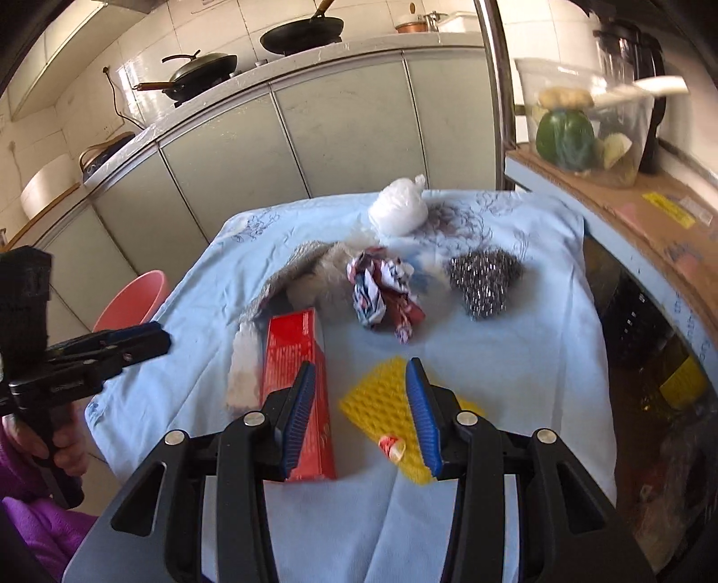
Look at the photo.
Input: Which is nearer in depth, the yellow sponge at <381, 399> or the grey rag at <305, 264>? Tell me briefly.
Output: Closer: the yellow sponge
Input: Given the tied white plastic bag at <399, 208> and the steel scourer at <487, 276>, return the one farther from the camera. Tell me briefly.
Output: The tied white plastic bag is further.
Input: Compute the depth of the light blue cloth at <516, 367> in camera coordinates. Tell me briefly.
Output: Maybe 0.168 metres.
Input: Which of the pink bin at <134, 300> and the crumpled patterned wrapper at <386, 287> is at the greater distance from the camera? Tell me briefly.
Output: I think the pink bin.
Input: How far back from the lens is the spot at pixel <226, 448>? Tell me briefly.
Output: The spot at pixel <226, 448> sits about 0.062 metres away.
